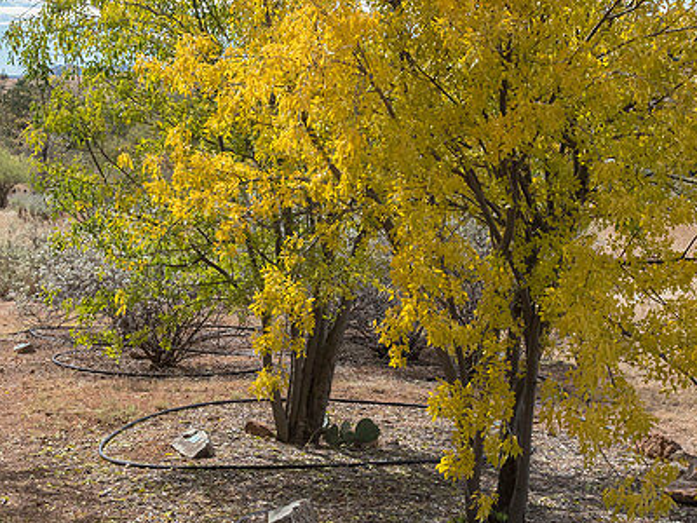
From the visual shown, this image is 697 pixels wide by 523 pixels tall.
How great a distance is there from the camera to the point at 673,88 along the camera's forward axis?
5099 mm

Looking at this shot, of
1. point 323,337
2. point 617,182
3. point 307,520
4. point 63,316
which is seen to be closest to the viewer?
point 617,182

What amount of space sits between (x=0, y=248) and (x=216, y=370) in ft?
23.4

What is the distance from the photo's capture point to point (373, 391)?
10.4m

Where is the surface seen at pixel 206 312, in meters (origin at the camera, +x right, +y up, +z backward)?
(-1.42, -0.51, -11.64)

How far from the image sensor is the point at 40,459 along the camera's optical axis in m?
7.90

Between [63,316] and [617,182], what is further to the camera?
[63,316]

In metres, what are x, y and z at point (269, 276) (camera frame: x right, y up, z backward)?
(-0.43, -0.08, -6.32)

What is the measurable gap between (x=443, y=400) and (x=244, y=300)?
292cm

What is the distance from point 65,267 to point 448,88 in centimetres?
773

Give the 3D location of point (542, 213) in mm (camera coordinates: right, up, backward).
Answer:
(819, 214, -5255)

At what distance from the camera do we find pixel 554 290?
4.89 metres

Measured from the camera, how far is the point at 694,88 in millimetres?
5167

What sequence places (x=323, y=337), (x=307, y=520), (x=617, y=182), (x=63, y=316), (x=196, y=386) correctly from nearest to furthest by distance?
(x=617, y=182) < (x=307, y=520) < (x=323, y=337) < (x=196, y=386) < (x=63, y=316)

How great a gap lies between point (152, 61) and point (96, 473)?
2691 mm

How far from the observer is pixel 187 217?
22.9 ft

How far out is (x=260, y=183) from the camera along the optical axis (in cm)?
645

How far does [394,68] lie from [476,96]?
0.43 m

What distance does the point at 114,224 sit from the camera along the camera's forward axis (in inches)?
313

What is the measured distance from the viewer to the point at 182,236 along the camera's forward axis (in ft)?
26.0

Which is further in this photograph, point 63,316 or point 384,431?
point 63,316

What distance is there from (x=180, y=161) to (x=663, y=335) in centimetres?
279

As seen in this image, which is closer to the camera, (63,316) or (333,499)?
(333,499)
